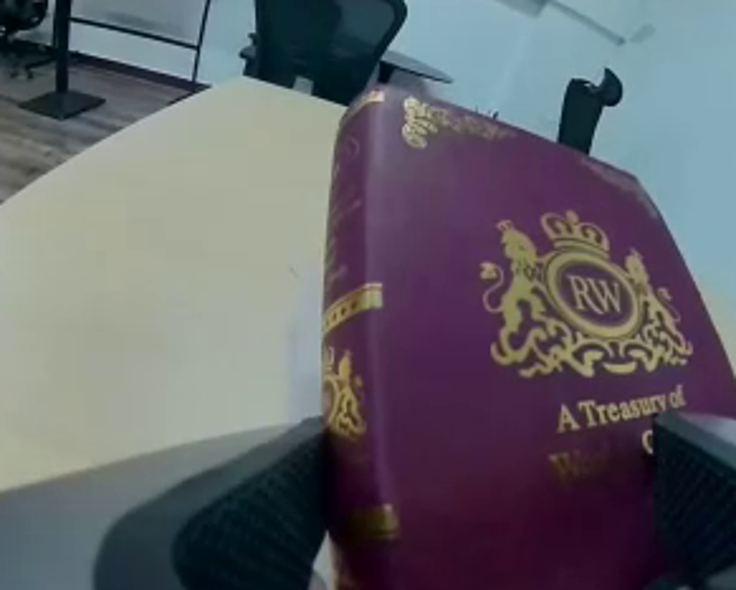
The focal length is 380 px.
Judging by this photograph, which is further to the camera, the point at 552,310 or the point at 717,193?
the point at 717,193

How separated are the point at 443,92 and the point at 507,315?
8.953ft

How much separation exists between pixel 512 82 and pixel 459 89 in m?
0.38

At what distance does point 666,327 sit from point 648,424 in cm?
3.2

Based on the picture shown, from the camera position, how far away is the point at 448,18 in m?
2.06

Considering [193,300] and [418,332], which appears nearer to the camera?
[418,332]

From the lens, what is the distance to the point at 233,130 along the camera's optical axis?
465 mm

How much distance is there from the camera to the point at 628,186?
0.361 feet

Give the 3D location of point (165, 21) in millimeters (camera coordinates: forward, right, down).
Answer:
(2161, -1470, -1703)

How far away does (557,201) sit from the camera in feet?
0.33

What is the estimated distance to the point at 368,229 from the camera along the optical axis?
87mm

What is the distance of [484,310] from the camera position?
0.281 feet

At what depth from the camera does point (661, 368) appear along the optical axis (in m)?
0.09

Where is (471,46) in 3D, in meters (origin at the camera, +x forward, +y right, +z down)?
(2.157, 0.613, -1.666)

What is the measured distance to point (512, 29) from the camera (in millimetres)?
2036

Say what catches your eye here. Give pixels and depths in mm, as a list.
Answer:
- book (517,444): 76 mm

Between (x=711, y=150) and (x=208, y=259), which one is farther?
(x=711, y=150)

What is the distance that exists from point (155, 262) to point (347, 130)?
0.705 feet
